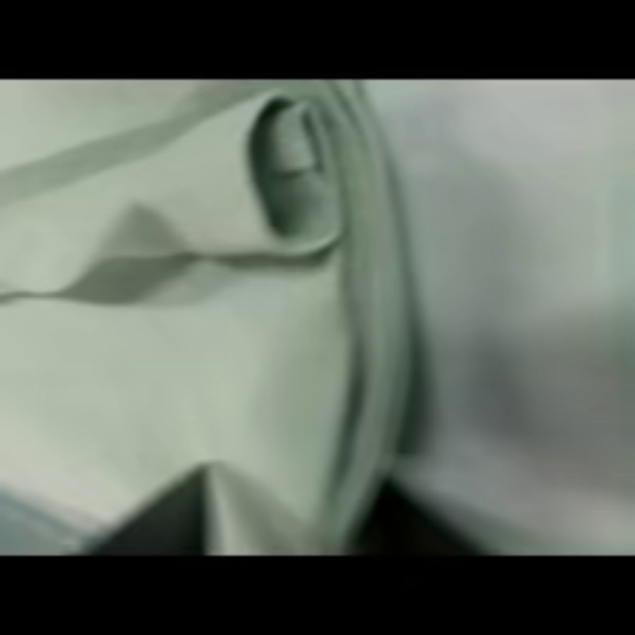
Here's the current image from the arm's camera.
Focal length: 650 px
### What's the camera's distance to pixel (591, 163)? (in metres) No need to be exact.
0.12 m

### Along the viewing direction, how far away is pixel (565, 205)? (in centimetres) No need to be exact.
13 cm

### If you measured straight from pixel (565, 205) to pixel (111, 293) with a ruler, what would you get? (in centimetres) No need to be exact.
15 cm

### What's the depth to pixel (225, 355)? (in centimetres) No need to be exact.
20 cm

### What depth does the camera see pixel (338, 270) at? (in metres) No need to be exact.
0.17 m

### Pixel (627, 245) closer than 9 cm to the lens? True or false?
false

